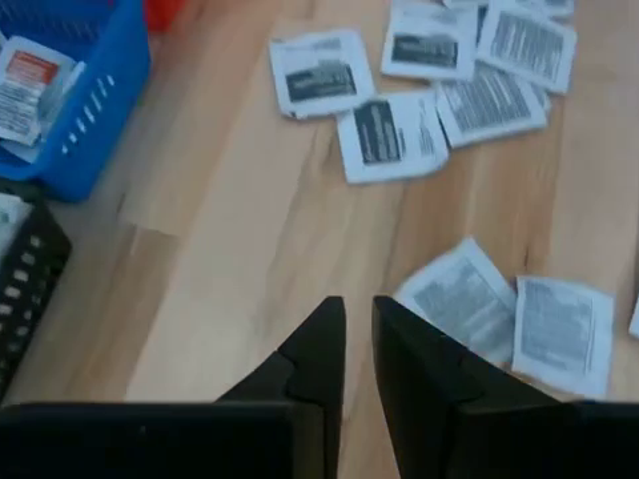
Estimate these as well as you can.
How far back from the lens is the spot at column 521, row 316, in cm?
19.9 cm.

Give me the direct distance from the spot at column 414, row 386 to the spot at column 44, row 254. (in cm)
It comes to 17.1 cm.

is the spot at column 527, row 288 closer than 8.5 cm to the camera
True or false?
false

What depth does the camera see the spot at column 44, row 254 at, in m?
I'd estimate 0.180 m.

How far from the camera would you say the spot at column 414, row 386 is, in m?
Roughly 0.073 m.

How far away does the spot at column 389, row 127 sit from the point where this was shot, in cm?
Its depth is about 23.2 cm.

